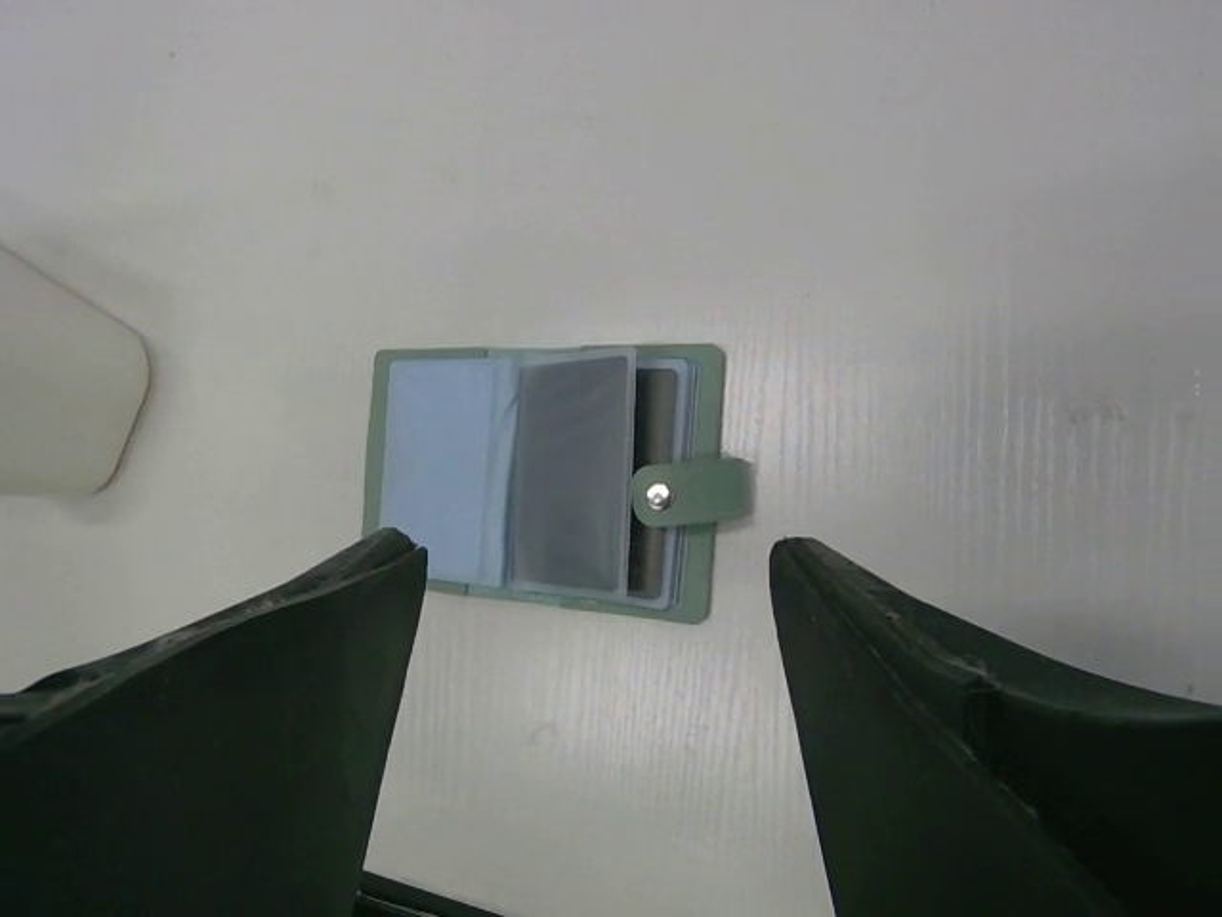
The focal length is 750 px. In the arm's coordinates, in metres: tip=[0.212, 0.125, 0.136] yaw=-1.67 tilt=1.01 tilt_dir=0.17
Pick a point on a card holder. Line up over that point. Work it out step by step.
Card holder: at (516, 459)
Where the gripper would land: (742, 535)
Error right in the picture ~ -0.090 m
Error up in the picture ~ 0.030 m
Picture right, in the arm's axes = (cos(yaw), sin(yaw)) = (cos(-1.67), sin(-1.67)) = (-0.099, -0.995)
Picture up, in the arm's axes = (-sin(yaw), cos(yaw)) = (0.995, -0.099)
Move = error right * picture right + error up * picture up = -0.090 * (-0.099, -0.995) + 0.030 * (0.995, -0.099) = (0.039, 0.087) m
Target = tip + move = (0.212, 0.125) + (0.039, 0.087) = (0.251, 0.212) m
Distance to move = sqrt(0.039**2 + 0.087**2) = 0.095 m
Lined up before the move (within 0.02 m)? 0.095 >= 0.02, so no
